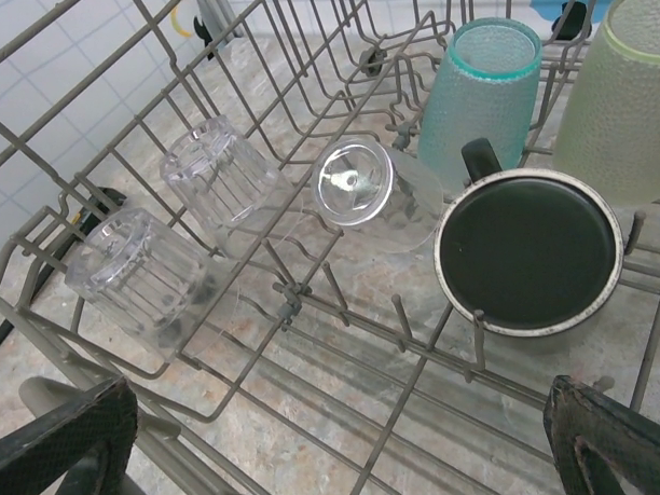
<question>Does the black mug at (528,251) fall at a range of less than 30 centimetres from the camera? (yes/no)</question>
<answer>Yes.</answer>
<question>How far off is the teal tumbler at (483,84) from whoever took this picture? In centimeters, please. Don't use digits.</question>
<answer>Twenty-four centimetres.</answer>
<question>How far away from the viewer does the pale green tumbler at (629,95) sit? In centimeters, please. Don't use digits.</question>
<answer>Twenty-one centimetres.</answer>
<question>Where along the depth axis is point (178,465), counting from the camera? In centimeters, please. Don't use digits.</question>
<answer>Fourteen centimetres.</answer>
